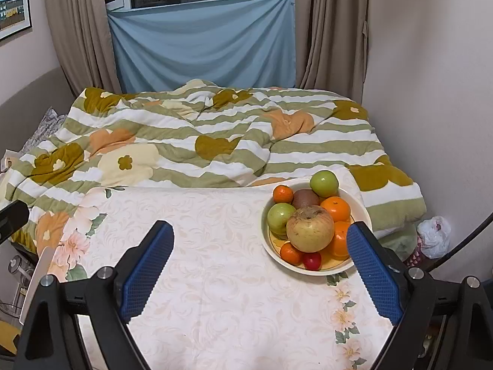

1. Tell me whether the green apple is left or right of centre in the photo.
Right
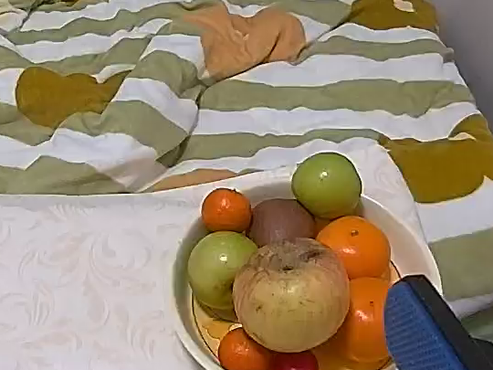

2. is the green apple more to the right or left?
Right
